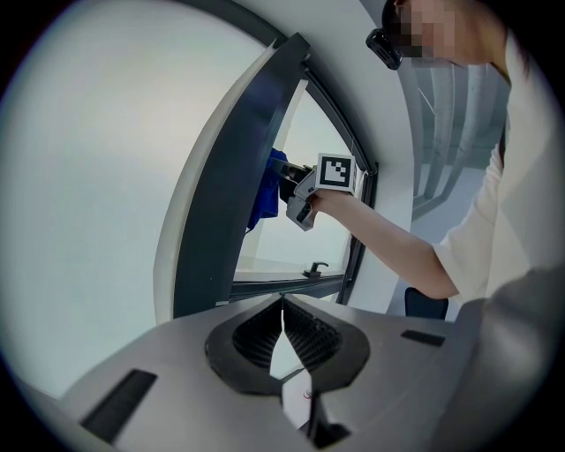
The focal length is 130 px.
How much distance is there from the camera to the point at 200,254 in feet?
0.62

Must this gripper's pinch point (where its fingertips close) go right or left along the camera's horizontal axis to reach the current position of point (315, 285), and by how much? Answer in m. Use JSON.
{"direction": "right", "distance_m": 0.130}

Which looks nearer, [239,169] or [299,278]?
[239,169]

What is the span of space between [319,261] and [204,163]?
0.61 m

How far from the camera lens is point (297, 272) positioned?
1.749ft

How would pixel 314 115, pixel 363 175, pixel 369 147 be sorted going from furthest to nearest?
pixel 363 175, pixel 369 147, pixel 314 115

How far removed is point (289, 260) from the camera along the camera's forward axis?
0.49 metres

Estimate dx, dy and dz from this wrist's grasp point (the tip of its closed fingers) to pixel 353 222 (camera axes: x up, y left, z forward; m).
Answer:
(0.062, -0.118, 0.106)

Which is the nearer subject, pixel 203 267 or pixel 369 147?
pixel 203 267

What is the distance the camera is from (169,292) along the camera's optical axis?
0.17m

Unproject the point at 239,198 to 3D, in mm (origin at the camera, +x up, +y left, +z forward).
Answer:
(50, 71, 221)

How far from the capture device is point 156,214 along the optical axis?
0.648ft

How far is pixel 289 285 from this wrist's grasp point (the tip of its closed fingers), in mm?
337

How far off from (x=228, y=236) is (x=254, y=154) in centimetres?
15.3

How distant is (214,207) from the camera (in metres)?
0.19

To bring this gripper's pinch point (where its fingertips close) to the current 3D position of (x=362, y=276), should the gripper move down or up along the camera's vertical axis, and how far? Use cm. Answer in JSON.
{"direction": "down", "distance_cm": 27.3}

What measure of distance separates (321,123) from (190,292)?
733 millimetres

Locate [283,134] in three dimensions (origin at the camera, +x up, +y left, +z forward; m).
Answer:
(0.300, -0.008, 0.382)

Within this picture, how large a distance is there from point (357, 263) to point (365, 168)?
24.85 inches

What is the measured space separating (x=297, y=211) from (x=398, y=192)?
0.90 metres

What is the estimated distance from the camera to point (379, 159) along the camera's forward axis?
2.544 ft

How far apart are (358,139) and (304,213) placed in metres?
0.63

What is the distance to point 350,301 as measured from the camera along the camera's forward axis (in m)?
0.77

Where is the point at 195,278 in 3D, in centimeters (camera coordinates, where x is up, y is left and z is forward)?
(-8.4, 13.9, 18.7)

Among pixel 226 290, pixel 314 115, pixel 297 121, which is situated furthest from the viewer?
pixel 314 115

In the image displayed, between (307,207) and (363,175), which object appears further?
(363,175)

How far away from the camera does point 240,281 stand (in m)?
0.31
